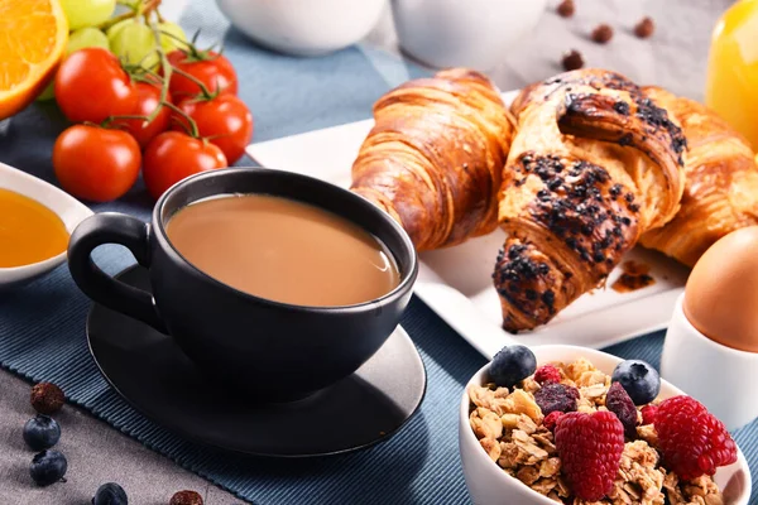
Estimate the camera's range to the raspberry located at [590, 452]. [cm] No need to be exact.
Approximately 52 centimetres.
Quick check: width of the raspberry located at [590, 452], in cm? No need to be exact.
Approximately 2 centimetres.
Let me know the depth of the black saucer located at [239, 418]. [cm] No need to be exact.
Approximately 55 centimetres.
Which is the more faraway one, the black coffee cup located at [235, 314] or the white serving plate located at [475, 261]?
The white serving plate.
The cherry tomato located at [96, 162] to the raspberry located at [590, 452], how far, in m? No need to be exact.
Approximately 0.28 metres.
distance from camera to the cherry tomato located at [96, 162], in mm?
Approximately 678 millimetres.
